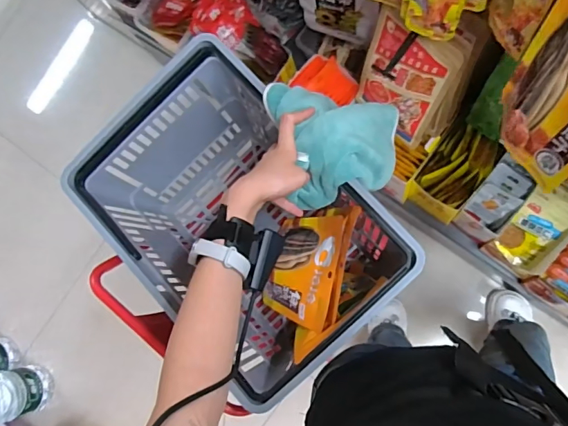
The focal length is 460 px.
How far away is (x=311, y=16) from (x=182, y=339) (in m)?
0.826

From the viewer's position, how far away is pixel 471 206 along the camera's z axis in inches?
40.06

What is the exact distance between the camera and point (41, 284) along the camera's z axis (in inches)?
68.49

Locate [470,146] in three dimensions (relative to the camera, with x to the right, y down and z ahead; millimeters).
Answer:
(392, -133, 967)

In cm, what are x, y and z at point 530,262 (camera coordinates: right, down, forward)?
(55.7, 11.4, 100.3)

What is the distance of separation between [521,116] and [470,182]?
46.1 cm

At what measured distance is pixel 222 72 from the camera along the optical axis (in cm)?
69.4

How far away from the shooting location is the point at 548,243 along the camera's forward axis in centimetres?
97.3

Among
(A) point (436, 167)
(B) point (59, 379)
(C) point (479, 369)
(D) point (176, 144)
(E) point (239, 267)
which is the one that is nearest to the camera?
(C) point (479, 369)

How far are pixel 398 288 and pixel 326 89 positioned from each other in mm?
601

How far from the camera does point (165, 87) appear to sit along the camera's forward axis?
25.73 inches

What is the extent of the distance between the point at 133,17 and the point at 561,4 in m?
1.141

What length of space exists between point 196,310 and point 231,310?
36 mm

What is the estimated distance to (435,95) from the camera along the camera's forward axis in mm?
814

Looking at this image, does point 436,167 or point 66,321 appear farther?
point 66,321

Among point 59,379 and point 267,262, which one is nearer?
point 267,262

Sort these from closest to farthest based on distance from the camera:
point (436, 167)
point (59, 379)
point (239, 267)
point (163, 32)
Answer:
point (239, 267) < point (436, 167) < point (163, 32) < point (59, 379)

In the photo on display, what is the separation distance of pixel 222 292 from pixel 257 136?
434mm

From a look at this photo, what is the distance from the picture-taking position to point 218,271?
1.428 ft

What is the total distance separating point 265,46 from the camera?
1103 mm

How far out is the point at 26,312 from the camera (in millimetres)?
1699

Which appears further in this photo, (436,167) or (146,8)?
(146,8)

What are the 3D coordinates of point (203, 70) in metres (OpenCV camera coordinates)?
(-0.110, -0.190, 0.671)
